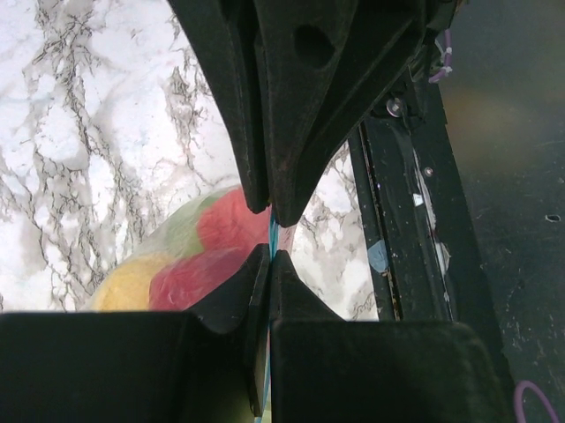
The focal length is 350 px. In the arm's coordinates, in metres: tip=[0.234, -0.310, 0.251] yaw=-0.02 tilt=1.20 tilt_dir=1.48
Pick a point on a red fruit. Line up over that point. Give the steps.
Red fruit: at (183, 282)
Where the gripper would land: (240, 301)
Error right in the image: about -0.042 m
Error up in the image: about -0.003 m
Image right, in the arm's axes = (cos(yaw), sin(yaw)) = (cos(-0.02), sin(-0.02)) = (1.000, -0.020)
Image up, in the arm's axes = (-sin(yaw), cos(yaw)) = (0.020, 1.000)
Move = error right * image right + error up * image up = -0.042 * (1.000, -0.020) + (-0.003) * (0.020, 1.000) = (-0.042, -0.002) m
Goal = tip + move = (0.234, -0.310) + (-0.042, -0.002) = (0.192, -0.312) m
Distance to move = sqrt((-0.042)^2 + (-0.002)^2) = 0.042 m
Already lined up (within 0.02 m)? 0.042 >= 0.02, so no
